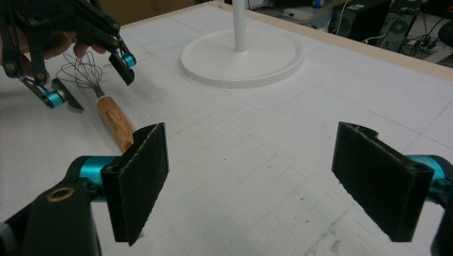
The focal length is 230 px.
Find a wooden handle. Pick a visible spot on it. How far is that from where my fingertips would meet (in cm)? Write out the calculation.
Where the fingertips would meet: pixel (244, 141), depth ≈ 11.2 cm
Wooden handle: pixel (115, 120), depth ≈ 26.4 cm
Forward = object depth - fingertip depth = 26.4 - 11.2 = 15.2 cm
Right of the fingertips ≈ -13.5 cm
Down from the fingertips ≈ -1.5 cm
Distance = sqrt(forward^2 + right^2 + down^2) = sqrt(15.2^2 + (-13.5)^2 + (-1.5)^2) = 20.4 cm
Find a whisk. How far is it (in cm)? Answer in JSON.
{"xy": [79, 72], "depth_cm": 40.9}
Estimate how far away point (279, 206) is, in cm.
19.4
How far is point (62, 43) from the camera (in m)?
0.269
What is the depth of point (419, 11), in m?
1.408
